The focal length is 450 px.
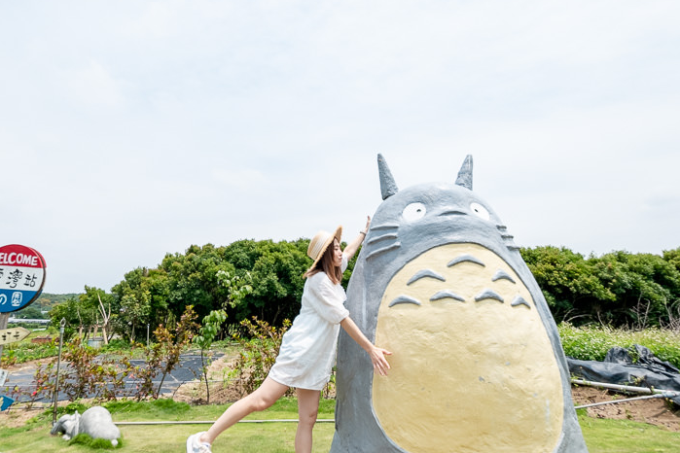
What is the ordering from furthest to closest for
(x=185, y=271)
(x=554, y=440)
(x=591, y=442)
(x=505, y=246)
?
(x=185, y=271)
(x=591, y=442)
(x=505, y=246)
(x=554, y=440)

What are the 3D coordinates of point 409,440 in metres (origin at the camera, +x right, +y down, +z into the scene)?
(0.46, 1.45, 3.07)

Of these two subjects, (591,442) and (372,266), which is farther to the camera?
(591,442)

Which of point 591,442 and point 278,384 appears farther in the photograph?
point 591,442

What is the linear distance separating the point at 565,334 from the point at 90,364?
11675mm

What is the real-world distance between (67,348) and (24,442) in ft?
10.1

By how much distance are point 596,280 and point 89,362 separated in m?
20.3

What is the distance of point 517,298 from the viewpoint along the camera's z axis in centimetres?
341

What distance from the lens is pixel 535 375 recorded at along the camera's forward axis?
3.19 m

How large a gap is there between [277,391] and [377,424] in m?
0.74

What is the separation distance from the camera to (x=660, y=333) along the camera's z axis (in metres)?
13.3

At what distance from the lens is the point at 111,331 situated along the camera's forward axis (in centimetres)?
2691

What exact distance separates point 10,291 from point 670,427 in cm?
877

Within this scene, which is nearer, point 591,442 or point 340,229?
point 340,229

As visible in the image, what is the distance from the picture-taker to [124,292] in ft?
96.8

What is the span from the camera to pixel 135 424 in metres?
6.06

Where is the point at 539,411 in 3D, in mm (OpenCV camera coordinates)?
(1332, 1255, 3132)

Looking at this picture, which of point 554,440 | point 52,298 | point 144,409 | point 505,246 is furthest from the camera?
point 52,298

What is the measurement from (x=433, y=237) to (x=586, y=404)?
222 inches

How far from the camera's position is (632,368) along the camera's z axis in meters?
8.77

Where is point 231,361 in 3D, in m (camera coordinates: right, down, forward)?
(-3.94, 4.87, 15.99)

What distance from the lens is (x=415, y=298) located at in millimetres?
3329

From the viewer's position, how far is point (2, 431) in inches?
245
